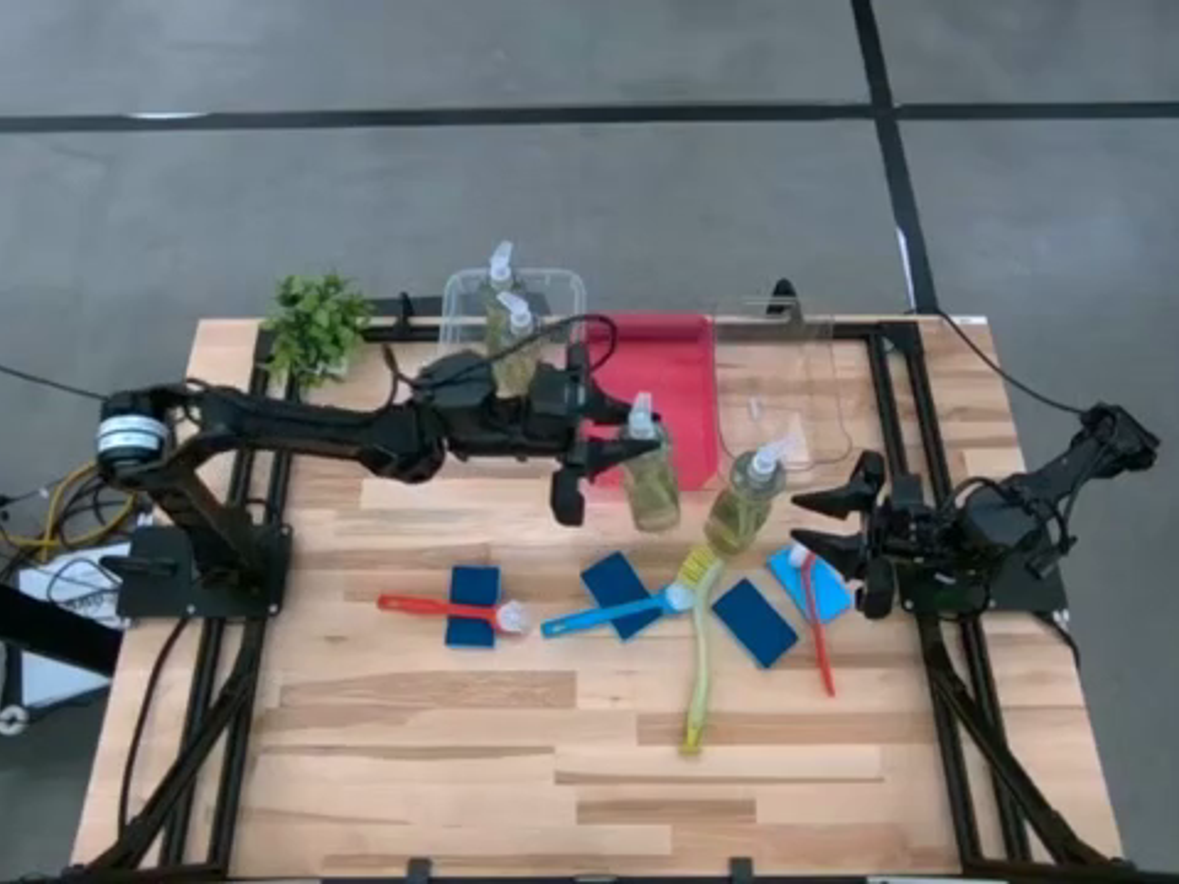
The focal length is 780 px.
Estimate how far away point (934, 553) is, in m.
0.828
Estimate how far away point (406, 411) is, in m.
0.785
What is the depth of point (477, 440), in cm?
77.5
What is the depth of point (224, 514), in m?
0.893
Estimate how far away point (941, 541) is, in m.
0.826
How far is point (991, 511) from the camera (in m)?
0.762
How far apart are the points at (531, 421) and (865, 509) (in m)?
0.406
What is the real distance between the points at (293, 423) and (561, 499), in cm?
25.5
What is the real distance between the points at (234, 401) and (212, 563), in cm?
30.3
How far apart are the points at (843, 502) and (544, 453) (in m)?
0.349
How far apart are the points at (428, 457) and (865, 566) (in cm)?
46.3
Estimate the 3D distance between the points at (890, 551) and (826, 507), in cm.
8.4
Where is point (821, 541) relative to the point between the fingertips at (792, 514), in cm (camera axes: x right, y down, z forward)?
2.4, 2.6, -2.9
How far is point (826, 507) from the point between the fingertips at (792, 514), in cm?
4.8
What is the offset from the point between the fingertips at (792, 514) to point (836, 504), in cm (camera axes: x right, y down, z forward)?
5.3, -1.0, 1.4
